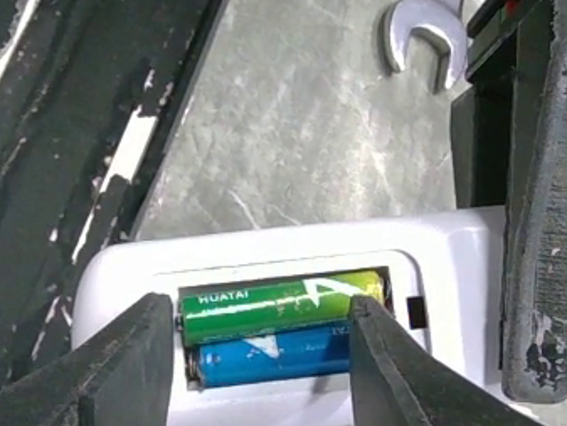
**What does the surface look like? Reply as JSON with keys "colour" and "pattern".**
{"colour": "grey", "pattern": "marbled"}

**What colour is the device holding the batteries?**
The device is white.

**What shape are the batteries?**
Cylindrical

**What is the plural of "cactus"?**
Cacti or cactuses

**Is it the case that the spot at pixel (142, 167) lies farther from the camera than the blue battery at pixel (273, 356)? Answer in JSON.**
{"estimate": true}

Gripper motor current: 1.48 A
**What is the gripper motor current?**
1.48 A

